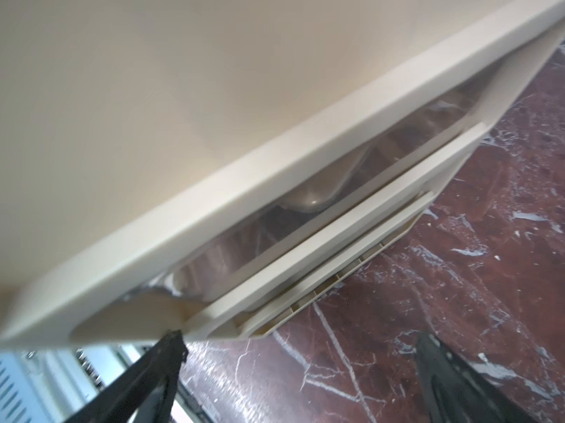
In camera coordinates, the surface at (x=87, y=96) has a depth of 0.04 metres.
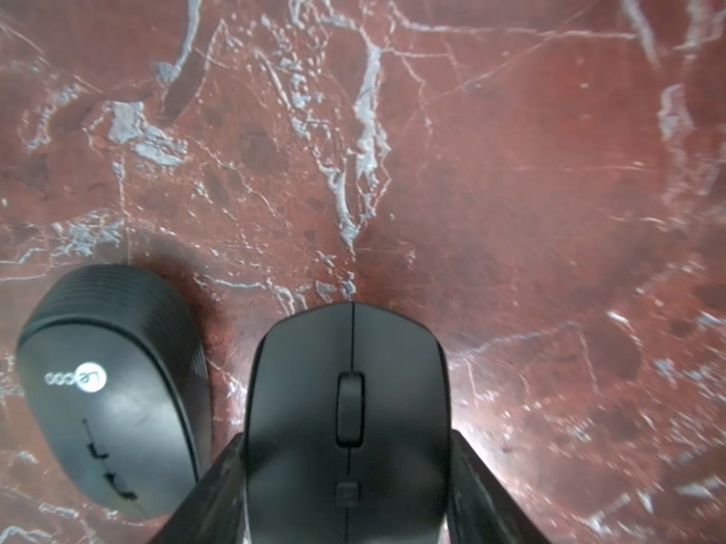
In camera coordinates, the red marble table at pixel (x=523, y=189) has a depth of 0.12 metres.
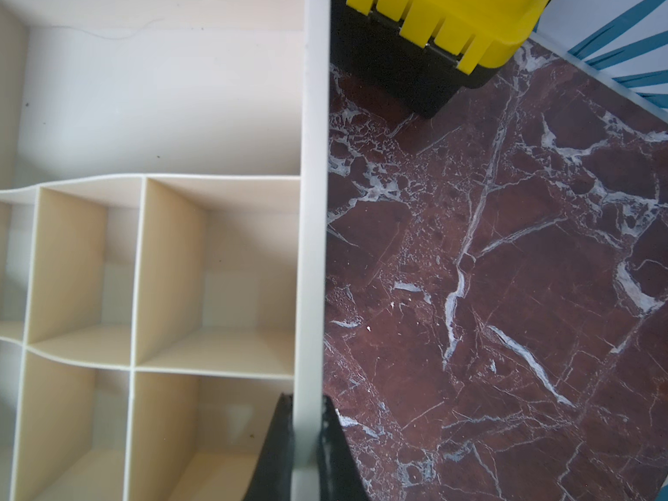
In camera coordinates, the surface at (x=604, y=69) has a depth of 0.43 metres.
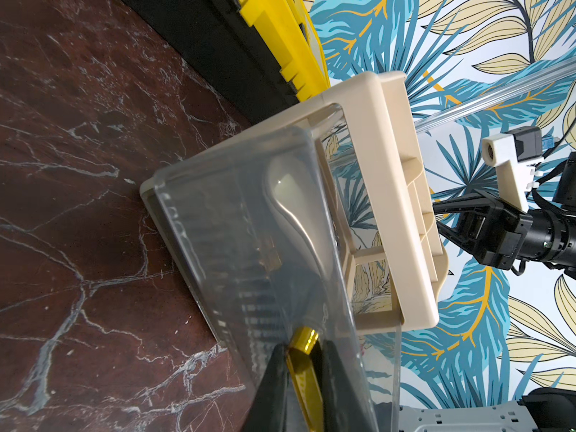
In camera coordinates, the small gold handle at pixel (x=301, y=359) has a depth of 0.08 metres.
